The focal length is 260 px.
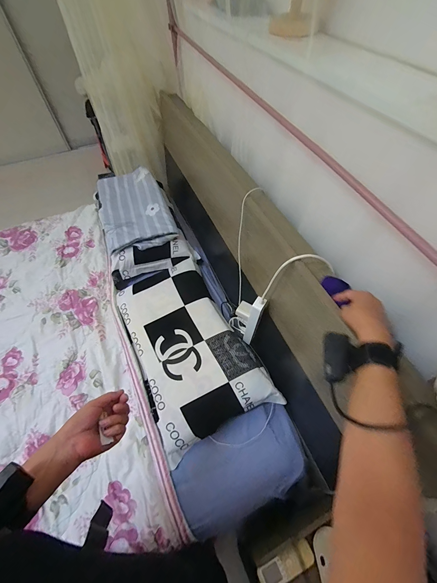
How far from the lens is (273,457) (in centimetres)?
72.9

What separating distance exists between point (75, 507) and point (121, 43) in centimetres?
183.0

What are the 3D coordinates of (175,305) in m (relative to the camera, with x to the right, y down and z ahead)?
(-0.154, 0.050, 0.920)

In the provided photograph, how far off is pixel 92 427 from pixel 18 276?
3.377ft

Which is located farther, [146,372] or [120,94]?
[120,94]

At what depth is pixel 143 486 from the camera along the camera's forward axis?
0.69 metres

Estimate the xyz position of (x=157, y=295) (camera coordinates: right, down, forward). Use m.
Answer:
(-0.231, 0.014, 0.964)

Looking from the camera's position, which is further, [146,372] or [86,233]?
[86,233]

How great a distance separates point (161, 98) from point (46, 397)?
1.32 m

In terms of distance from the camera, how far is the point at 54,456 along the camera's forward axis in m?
0.35

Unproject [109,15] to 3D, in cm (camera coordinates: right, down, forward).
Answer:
(-46.7, -118.5, 109.5)

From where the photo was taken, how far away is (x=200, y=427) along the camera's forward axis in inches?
29.21

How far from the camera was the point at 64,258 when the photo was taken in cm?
117.9

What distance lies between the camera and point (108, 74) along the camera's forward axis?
3.705 feet

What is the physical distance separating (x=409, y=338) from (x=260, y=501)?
598 mm

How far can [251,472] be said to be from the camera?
715 mm

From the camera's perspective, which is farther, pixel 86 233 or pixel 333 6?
pixel 86 233

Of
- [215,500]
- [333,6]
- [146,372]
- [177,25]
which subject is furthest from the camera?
[177,25]

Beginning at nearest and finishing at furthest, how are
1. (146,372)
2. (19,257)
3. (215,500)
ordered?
(215,500), (146,372), (19,257)

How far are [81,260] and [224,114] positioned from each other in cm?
84.4

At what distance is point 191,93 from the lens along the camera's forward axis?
1029 millimetres

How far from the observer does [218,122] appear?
940mm

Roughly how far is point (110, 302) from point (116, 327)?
131mm
